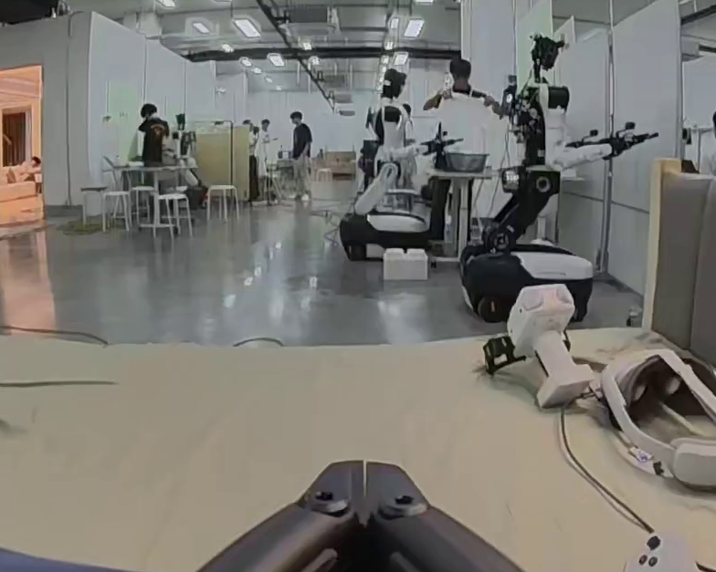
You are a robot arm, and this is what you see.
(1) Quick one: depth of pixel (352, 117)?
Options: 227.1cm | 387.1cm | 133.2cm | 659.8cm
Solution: 659.8cm
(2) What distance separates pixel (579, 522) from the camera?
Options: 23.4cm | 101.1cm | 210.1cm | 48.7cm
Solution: 48.7cm
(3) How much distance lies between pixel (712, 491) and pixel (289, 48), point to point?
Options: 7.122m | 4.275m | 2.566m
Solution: 7.122m
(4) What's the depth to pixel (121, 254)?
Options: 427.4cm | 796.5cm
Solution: 427.4cm
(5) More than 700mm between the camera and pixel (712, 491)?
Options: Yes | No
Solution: No
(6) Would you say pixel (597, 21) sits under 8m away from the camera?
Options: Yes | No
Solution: Yes
